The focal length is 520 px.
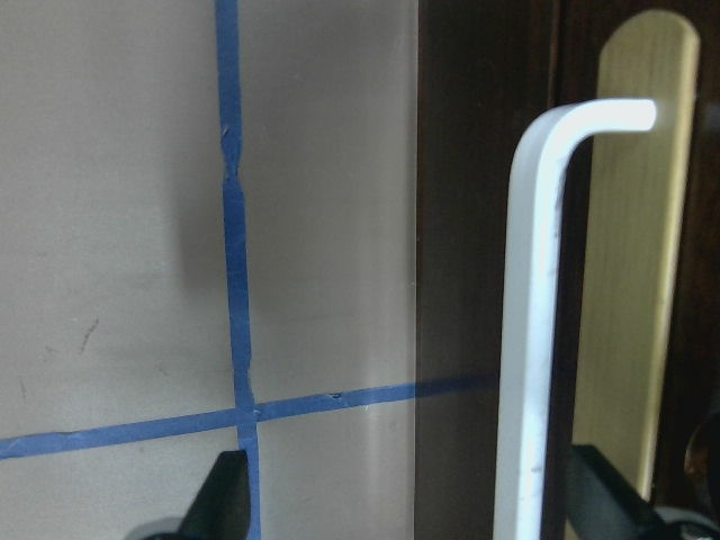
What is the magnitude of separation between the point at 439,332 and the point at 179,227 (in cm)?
13.8

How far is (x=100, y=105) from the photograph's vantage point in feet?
0.758

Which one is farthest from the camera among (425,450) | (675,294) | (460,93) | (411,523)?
(411,523)

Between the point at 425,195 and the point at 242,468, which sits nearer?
the point at 242,468

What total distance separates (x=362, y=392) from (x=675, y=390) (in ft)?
0.621

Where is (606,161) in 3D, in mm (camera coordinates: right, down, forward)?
(65, -30, 140)

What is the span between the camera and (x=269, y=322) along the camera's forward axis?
273mm

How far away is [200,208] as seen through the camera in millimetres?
252

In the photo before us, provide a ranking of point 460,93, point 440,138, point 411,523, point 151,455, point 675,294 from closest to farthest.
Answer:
point 675,294 → point 460,93 → point 440,138 → point 151,455 → point 411,523

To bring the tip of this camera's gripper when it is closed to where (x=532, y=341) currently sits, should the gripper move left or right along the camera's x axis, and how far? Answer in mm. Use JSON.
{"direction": "right", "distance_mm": 30}

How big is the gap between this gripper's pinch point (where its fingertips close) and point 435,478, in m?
0.137

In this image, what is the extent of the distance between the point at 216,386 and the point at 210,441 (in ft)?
0.101

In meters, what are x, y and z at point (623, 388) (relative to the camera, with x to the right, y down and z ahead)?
(0.070, 0.031, 0.139)

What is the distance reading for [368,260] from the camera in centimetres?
28.2

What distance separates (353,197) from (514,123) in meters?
0.107

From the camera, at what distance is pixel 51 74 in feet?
0.733

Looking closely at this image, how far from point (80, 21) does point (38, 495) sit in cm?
22.3

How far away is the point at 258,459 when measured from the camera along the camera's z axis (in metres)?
0.286

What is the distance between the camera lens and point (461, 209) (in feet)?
0.755

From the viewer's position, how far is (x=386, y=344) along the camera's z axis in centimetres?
29.5

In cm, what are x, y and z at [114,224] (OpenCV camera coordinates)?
(-11.5, -2.2, 24.2)

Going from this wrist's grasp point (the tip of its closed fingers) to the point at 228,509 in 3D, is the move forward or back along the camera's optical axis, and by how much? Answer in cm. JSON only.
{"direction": "back", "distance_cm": 3.6}

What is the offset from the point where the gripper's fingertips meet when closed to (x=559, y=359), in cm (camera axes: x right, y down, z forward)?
(4.8, -3.0, 0.1)

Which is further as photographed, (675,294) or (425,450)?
(425,450)

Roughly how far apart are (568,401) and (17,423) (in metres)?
0.245

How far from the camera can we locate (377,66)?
0.865ft

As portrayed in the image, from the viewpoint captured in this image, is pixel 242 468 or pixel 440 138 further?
pixel 440 138
